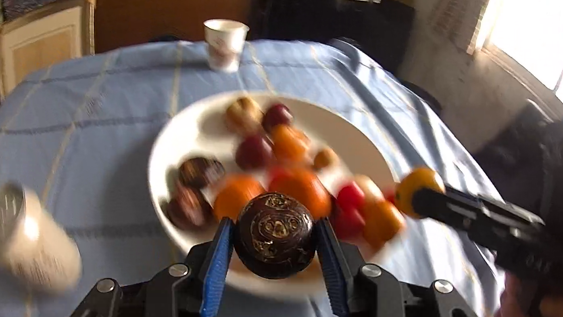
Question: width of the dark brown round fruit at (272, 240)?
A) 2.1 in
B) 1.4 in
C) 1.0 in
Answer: B

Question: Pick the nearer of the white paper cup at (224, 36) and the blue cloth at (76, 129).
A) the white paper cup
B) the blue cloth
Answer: B

